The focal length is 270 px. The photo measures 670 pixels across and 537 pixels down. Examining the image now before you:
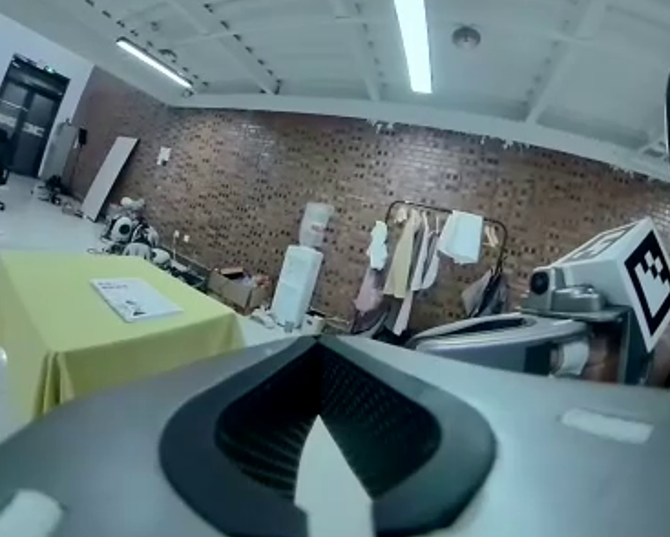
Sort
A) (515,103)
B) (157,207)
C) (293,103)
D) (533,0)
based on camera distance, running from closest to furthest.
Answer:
(533,0), (515,103), (293,103), (157,207)

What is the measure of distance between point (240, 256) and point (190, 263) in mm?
899

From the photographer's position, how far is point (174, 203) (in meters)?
3.77

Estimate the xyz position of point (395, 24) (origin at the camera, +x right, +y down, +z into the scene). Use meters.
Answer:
(0.568, -2.009, 1.744)

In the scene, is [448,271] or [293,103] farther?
[293,103]

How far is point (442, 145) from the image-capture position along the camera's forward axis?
2.62 m

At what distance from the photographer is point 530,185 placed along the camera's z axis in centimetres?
238.8

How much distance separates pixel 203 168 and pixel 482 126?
3697 millimetres

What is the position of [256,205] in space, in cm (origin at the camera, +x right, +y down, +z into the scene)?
(-99.0, -77.7, 332.2)

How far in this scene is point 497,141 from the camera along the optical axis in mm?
2450

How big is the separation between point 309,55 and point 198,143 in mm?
2254

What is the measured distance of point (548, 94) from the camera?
70.28 inches

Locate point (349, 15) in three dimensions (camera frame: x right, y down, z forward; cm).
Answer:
(15.8, -190.8, 156.1)

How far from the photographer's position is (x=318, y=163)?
306.0 centimetres

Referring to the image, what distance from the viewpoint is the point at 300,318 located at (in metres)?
2.93

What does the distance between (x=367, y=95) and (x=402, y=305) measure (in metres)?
2.37

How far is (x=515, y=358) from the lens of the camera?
15.3 cm

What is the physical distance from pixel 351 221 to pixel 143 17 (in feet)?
11.56

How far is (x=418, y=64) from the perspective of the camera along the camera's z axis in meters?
1.68

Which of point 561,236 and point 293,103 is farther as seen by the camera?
point 293,103

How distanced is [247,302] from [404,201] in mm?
1847

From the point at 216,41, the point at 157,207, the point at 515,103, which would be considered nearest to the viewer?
the point at 216,41

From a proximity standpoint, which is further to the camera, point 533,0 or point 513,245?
point 513,245
